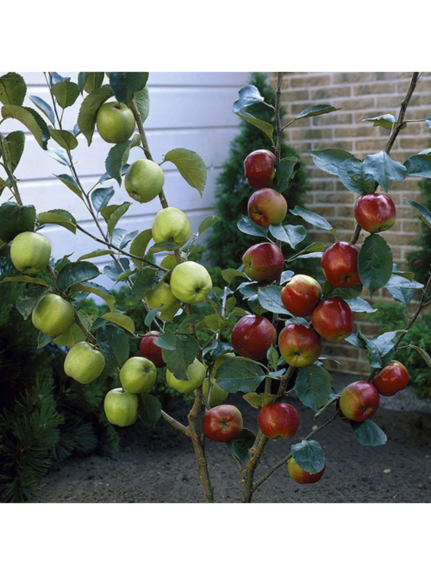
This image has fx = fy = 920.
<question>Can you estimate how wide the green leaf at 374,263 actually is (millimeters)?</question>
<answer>55 millimeters</answer>
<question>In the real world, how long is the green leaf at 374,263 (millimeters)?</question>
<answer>99 millimeters</answer>
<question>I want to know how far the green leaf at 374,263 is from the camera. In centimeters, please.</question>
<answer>146.9 centimeters</answer>
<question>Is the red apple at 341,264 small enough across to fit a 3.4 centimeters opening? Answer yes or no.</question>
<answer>no</answer>
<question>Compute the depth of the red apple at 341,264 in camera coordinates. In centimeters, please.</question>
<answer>148.6 centimeters</answer>
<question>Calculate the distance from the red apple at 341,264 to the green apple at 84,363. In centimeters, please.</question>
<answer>50.7 centimeters</answer>
